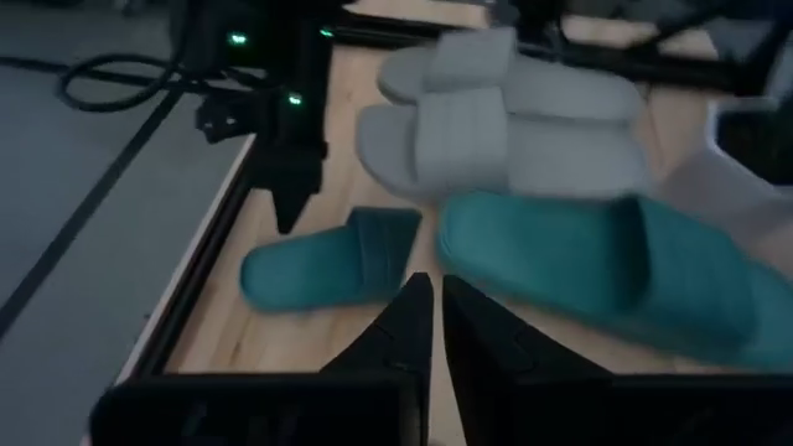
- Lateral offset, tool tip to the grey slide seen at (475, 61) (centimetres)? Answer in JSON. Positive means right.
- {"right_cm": 5.9}
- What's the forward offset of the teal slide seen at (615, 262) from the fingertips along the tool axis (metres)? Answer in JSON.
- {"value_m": 0.167}
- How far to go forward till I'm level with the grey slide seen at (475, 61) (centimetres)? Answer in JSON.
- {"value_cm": 30.6}
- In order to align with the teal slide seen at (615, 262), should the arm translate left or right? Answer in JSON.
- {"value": "right"}
